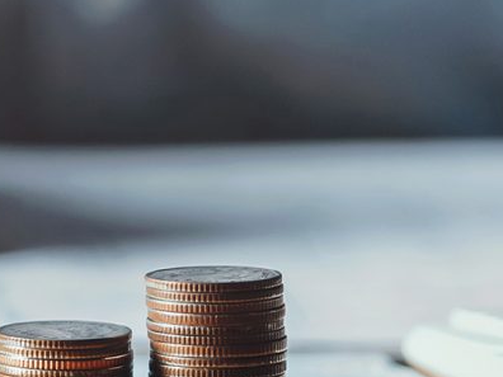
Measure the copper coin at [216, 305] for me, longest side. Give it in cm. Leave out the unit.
2.2
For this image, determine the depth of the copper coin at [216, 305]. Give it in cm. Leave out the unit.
43.8
